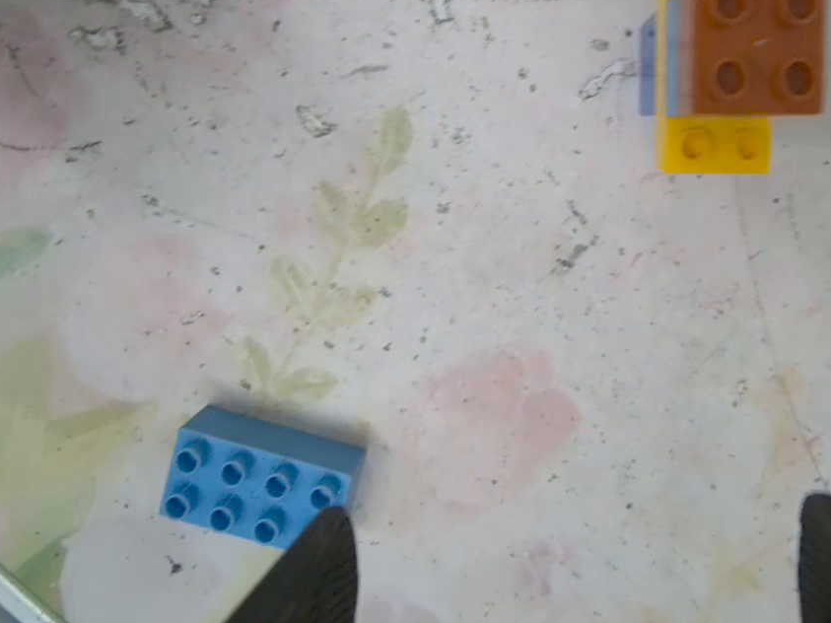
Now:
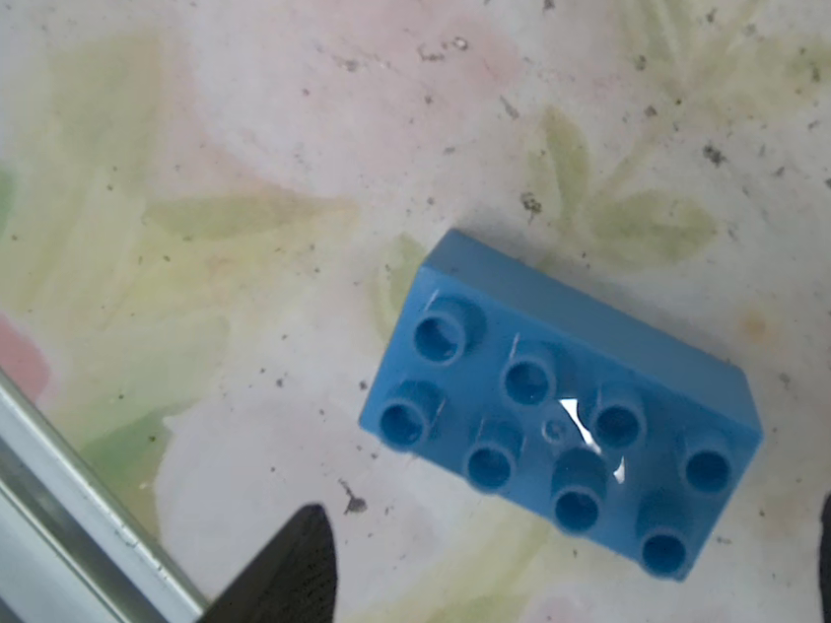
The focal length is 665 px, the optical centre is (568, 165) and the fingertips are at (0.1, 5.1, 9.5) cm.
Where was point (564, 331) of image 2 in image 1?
[248, 445]
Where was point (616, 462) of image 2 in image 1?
[284, 506]
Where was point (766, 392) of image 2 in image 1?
[377, 456]
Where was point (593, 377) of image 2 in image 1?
[263, 464]
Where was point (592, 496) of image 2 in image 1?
[271, 523]
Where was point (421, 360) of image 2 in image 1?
[182, 473]
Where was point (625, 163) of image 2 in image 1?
[287, 356]
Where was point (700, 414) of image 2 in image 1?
[316, 472]
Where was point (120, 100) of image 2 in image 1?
[29, 370]
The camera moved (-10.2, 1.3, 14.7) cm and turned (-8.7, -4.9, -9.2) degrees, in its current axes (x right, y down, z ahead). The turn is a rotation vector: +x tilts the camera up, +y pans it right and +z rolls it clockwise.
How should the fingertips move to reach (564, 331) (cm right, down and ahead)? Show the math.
In image 1: (248, 445)
Lens distortion: small
Without the rotation = (248, 445) rotated by (8.7, 4.9, 9.2) degrees = (298, 280)
Disparity in x = 298 − 564 = -266 px
Pixels from centre = 298 − 568 = -270 px
Depth = (focal length × move right − pixels from centre × move ahead) / disparity = (665 × (-10.2) − (-270) × 14.7) / (-266) = (-6783 − (-3969)) / (-266) = -2814 / (-266) = 10.6 cm
Right of the camera ≈ -0.1 cm
Down from the camera ≈ 2.5 cm
Offset = (right, down, depth) − fingertips = (-0.1, 2.5, 10.6) − (0.1, 5.1, 9.5) = (-0.2, -2.6, 1.1) cm
Is that point where the fingertips would close? no
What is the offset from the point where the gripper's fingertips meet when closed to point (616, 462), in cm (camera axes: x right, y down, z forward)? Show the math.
In image 1: (284, 506)
Lens distortion: small
Without the rotation = (284, 506) rotated by (8.7, 4.9, 9.2) degrees = (325, 338)
Disparity in x = 325 − 616 = -291 px
Pixels from centre = 325 − 568 = -243 px
Depth = (focal length × move right − pixels from centre × move ahead) / disparity = (665 × (-10.2) − (-243) × 14.7) / (-291) = (-6783 − (-3572.1)) / (-291) = -3210.9 / (-291) = 11.0 cm
Right of the camera ≈ 0.8 cm
Down from the camera ≈ 4.6 cm
Offset = (right, down, depth) − fingertips = (0.8, 4.6, 11.0) − (0.1, 5.1, 9.5) = (0.7, -0.5, 1.5) cm
Is that point where the fingertips would close? no
